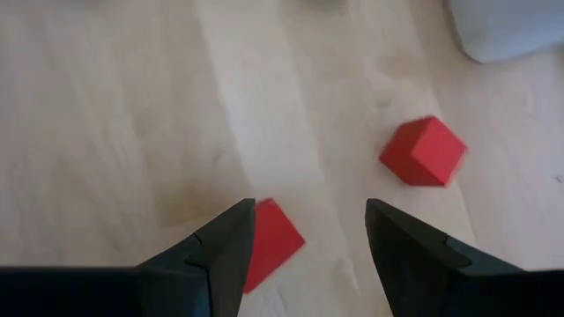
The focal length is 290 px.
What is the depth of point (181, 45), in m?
0.153
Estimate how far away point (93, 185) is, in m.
0.137
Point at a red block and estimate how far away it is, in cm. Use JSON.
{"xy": [276, 237], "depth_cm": 13.8}
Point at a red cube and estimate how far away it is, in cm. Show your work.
Position in the image: (423, 151)
Opposite edges: (395, 132), (453, 173)
Apparent size = sqrt((453 - 395)^2 + (173 - 132)^2) = 71 px
True size: about 4.0 cm
Depth = focal length * true size / apparent size = 290 * 4.0 / 71 = 16.3 cm
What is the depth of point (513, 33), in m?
0.170
